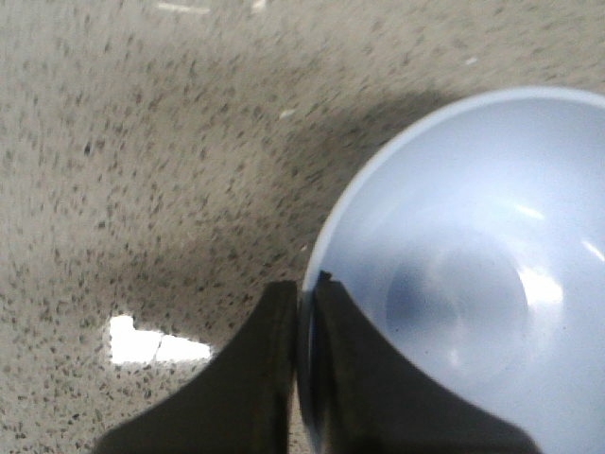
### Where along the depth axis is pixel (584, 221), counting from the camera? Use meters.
About 0.163 m from the camera.

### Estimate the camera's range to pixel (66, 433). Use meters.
I'd say 0.171 m.

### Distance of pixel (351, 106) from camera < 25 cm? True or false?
true

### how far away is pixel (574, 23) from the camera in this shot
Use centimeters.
Close to 20.0 cm.

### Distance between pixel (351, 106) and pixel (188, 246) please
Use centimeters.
Around 8.5 cm.

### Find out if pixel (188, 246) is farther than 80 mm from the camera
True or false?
true

